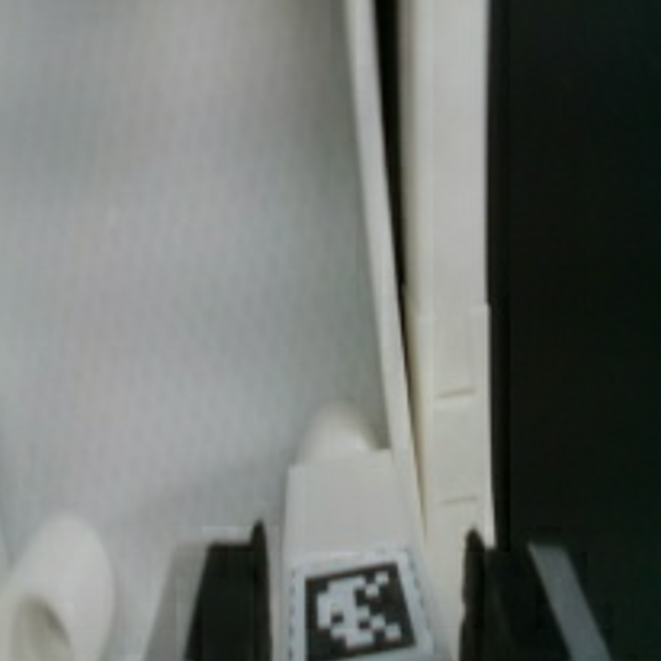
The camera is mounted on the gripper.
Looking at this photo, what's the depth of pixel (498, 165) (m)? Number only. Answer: 0.173
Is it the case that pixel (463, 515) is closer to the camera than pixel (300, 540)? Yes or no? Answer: No.
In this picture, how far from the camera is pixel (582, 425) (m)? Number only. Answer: 0.186
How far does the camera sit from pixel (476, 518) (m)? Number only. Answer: 0.161
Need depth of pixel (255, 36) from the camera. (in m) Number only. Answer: 0.164
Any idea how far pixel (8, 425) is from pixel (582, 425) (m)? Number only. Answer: 0.205
